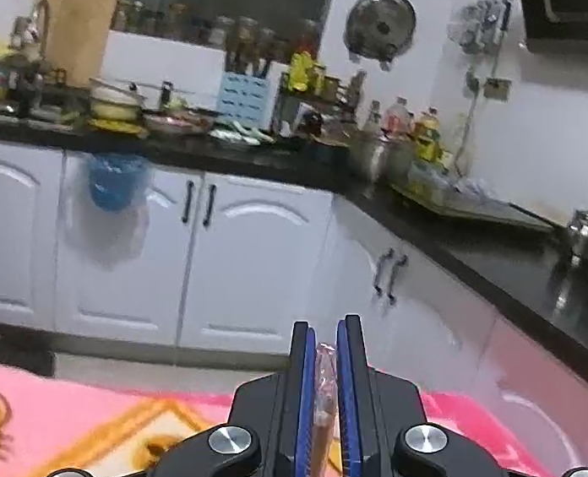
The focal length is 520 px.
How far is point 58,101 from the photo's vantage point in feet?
5.566

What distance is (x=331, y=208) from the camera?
5.326 feet

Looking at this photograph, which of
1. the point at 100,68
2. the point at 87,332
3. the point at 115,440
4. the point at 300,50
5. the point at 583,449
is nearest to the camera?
the point at 115,440

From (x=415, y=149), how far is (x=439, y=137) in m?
0.199

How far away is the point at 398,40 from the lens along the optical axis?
201.6 cm

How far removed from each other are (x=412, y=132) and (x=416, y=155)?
9.9 centimetres

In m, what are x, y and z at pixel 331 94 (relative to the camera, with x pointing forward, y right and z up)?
(1.986, 0.145, 0.562)

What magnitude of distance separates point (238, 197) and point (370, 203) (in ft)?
1.323

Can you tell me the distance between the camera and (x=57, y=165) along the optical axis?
53.67 inches

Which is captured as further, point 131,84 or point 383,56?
point 383,56

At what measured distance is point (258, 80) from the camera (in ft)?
6.477

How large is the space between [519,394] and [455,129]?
4.507ft

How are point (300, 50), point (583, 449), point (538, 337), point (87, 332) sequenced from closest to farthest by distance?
1. point (583, 449)
2. point (538, 337)
3. point (87, 332)
4. point (300, 50)

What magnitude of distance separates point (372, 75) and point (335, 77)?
0.164 meters

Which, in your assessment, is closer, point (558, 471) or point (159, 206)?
point (558, 471)

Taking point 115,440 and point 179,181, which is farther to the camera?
point 179,181

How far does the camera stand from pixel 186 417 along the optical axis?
0.621 meters

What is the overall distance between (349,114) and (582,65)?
0.935m

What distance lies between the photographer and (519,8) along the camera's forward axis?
1.642 meters

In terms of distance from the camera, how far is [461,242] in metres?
1.100

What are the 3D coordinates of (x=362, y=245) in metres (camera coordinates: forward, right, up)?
(1.417, 0.188, -0.019)

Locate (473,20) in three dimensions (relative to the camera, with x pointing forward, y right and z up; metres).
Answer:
(1.881, 0.719, 0.876)

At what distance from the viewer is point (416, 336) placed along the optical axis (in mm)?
1110
